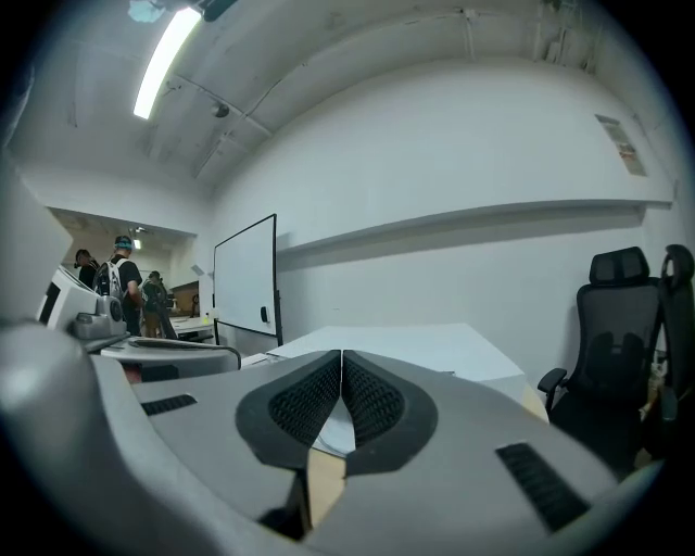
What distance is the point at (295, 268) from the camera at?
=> 138.4 cm
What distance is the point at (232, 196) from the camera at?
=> 186.3 cm
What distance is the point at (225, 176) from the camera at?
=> 216.0 cm
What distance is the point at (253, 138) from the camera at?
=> 159.5 cm
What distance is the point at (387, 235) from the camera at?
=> 101.8 cm
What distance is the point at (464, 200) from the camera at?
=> 68.6 cm
